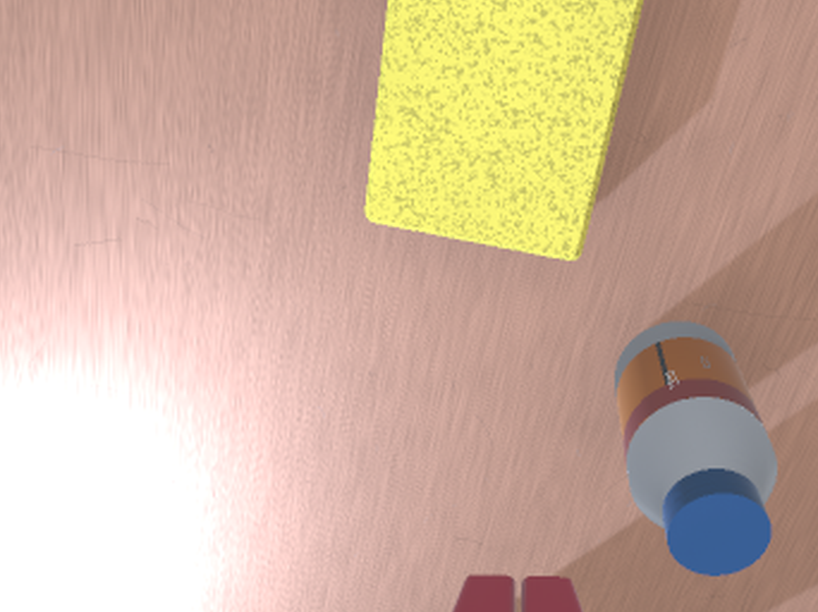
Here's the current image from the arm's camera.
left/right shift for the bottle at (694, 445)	right: 5.3 cm
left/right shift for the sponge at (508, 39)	left: 0.6 cm
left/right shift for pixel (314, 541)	left: 9.3 cm
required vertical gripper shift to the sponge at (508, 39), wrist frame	up: 6.2 cm
